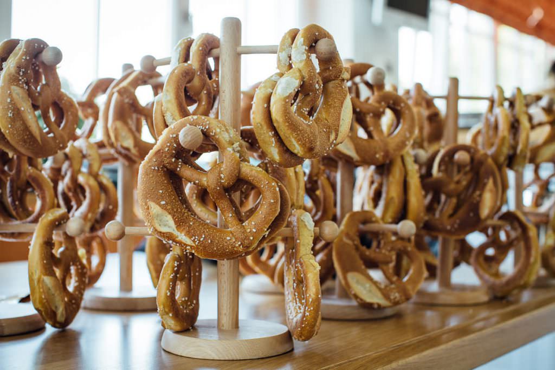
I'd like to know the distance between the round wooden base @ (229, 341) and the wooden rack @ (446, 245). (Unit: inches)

22.8 in

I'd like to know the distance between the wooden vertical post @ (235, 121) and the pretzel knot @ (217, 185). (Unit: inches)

4.5 in

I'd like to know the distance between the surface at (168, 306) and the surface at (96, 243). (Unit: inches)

14.6 in

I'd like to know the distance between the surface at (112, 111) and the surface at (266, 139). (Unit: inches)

13.8 in

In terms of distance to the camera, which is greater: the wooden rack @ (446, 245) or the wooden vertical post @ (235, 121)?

The wooden rack

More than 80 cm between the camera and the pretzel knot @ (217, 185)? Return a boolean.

True

